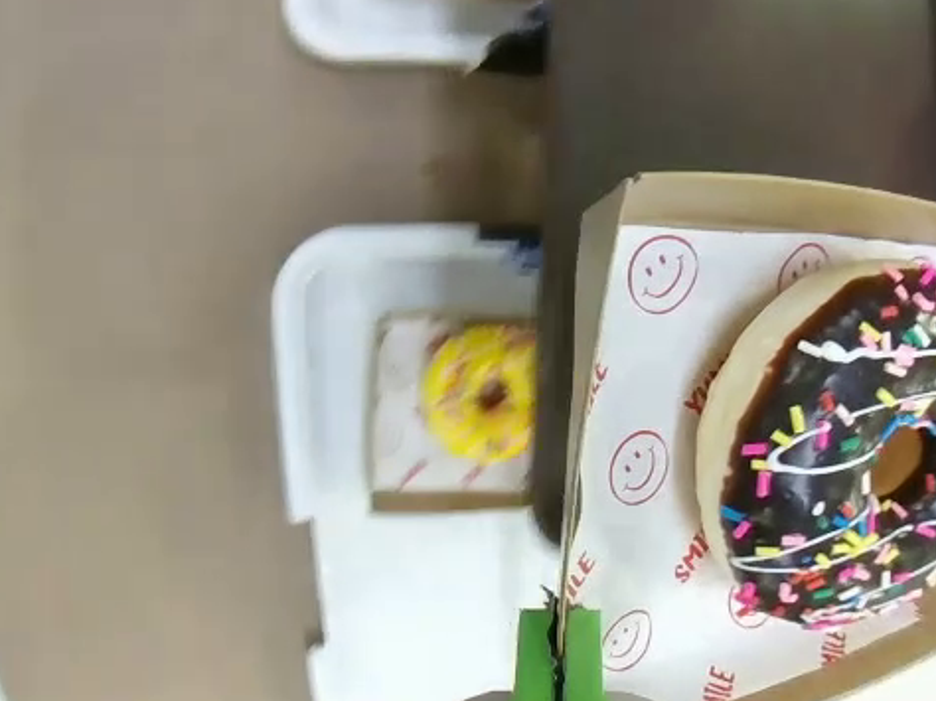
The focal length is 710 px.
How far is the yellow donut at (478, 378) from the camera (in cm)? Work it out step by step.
Real size ~ 9.2 cm
Edge pixels: (478, 324), (478, 463)
Apparent size = 463 - 324 = 139 px
Depth = focal length * real size / apparent size = 710 * 9.2 / 139 = 47.0 cm
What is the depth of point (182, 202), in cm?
38.1
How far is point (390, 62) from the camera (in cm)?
40.3
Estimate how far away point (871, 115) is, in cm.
31.7
